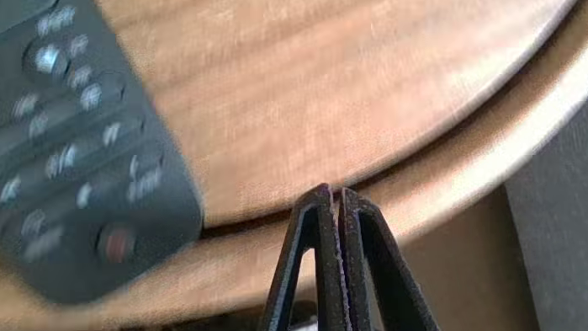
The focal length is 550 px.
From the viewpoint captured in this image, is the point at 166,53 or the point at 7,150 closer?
the point at 7,150

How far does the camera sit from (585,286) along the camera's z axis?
0.63 meters

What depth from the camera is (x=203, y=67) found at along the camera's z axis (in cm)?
17.4

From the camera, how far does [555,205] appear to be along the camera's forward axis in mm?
629

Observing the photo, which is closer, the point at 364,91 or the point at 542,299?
the point at 364,91

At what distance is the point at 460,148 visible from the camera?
0.18 meters

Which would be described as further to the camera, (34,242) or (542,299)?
(542,299)

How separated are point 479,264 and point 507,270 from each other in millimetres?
52

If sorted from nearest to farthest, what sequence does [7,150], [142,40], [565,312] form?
[7,150]
[142,40]
[565,312]

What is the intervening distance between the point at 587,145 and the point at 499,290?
0.35 meters

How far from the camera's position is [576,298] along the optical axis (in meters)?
0.65

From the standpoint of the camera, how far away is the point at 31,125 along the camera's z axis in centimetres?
12.2

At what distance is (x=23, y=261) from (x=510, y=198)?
2.228 feet

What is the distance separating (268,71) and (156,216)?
6.8 centimetres

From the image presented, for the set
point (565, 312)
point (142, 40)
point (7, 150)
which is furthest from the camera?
point (565, 312)

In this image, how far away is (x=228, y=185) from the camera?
0.563 ft

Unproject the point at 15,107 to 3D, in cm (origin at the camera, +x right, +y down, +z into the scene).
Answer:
(-6.1, -1.3, 12.1)

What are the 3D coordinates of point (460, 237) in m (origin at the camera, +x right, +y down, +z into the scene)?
(0.250, 0.108, 0.814)

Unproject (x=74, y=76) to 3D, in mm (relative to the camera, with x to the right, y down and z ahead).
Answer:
(-50, -20, 125)

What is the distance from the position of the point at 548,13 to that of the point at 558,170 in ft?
1.54

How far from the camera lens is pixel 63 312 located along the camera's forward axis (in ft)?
0.43

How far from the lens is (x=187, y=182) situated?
0.14m
